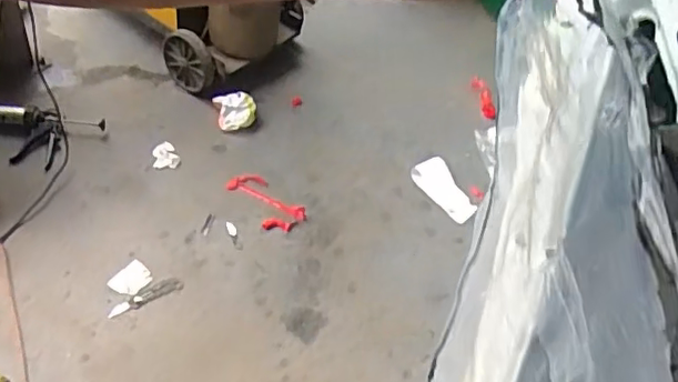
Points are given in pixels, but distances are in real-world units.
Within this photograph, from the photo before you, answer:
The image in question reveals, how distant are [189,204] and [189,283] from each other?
236 millimetres

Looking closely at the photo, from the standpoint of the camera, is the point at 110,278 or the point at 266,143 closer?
the point at 110,278

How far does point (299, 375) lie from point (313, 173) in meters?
0.585

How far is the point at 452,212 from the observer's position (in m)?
1.787

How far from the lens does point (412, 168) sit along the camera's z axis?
1.862 meters

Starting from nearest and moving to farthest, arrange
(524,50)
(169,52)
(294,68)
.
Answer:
(524,50) → (169,52) → (294,68)

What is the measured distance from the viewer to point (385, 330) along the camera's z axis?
150.8 centimetres

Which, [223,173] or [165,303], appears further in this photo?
[223,173]

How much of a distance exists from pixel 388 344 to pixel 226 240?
468 mm

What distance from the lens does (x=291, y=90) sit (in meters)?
2.134

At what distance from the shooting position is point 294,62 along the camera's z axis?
214.0cm

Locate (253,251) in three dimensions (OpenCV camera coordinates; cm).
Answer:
(-21.6, 15.2, 159.7)

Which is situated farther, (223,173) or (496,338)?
(223,173)

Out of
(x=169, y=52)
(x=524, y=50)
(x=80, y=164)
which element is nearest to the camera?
(x=524, y=50)

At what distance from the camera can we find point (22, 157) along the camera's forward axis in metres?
1.659

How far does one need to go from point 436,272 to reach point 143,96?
99.4 centimetres

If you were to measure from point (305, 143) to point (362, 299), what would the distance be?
526 millimetres

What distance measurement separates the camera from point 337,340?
1486 millimetres

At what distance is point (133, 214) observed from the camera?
1.620 metres

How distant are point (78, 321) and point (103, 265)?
6.31 inches

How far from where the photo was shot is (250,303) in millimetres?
1513

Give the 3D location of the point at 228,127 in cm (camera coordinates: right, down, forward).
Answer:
(-32.4, -18.6, 184.7)

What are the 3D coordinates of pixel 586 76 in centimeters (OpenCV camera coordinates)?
(14.8, -6.9, 40.9)
